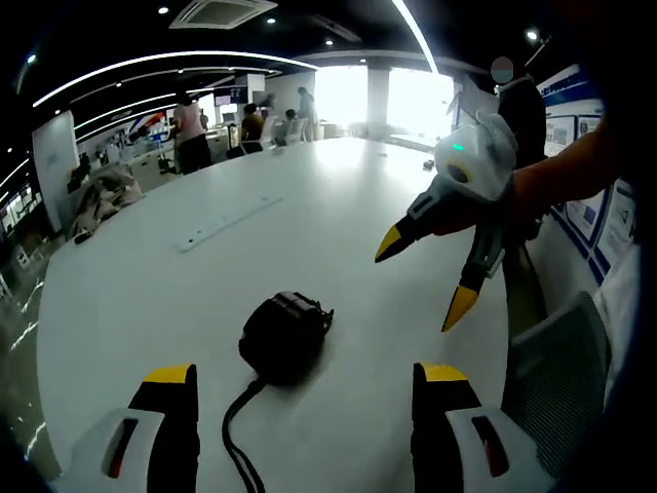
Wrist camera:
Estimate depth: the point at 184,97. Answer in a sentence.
Looking through the camera, the point at 184,97 is about 1.924 metres away.
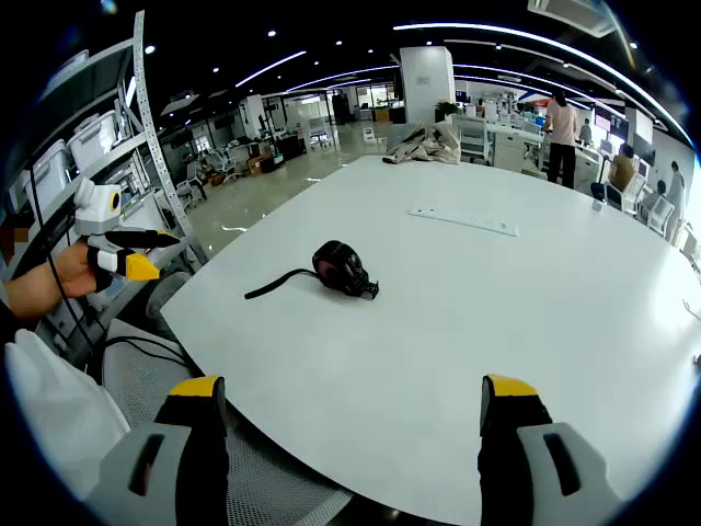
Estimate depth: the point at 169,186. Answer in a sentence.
Looking through the camera, the point at 169,186 is about 0.710 metres away.
